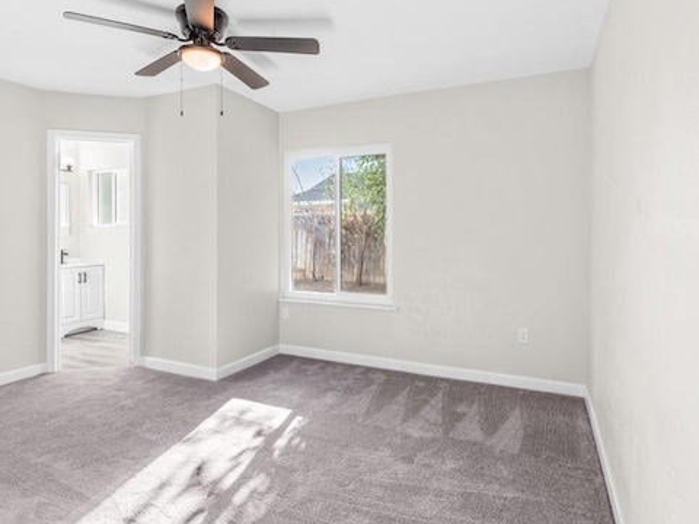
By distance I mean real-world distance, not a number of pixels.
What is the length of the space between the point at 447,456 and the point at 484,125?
2659 millimetres

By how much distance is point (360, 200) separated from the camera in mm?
4374

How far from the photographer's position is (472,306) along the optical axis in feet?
12.6

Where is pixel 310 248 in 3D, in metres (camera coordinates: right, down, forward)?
(-0.43, -0.16, 4.67)

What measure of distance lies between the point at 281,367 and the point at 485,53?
327cm

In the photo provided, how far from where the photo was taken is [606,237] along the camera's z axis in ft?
8.10

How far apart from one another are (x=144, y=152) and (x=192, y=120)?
67 centimetres

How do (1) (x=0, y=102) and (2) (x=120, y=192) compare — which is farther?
(2) (x=120, y=192)

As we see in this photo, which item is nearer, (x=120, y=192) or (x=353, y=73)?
(x=353, y=73)

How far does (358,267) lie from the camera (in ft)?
14.6

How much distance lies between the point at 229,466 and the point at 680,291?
229cm

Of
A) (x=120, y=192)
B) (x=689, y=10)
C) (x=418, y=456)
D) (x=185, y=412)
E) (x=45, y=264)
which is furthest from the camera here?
(x=120, y=192)

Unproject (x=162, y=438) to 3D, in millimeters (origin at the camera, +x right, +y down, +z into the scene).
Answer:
(-1206, 1132, 2756)

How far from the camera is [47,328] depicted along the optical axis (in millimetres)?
3987

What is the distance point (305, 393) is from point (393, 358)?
1.02m

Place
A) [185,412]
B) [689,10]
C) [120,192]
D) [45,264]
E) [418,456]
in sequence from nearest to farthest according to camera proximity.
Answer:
[689,10], [418,456], [185,412], [45,264], [120,192]

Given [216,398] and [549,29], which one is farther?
[216,398]

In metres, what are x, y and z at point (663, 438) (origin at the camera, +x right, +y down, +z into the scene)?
(0.94, 0.53, 1.33)

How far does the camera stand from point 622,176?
198 cm

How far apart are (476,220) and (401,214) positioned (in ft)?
2.31

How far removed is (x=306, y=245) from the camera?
15.4 ft

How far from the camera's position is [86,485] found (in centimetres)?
223

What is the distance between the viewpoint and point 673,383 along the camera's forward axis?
4.05 feet
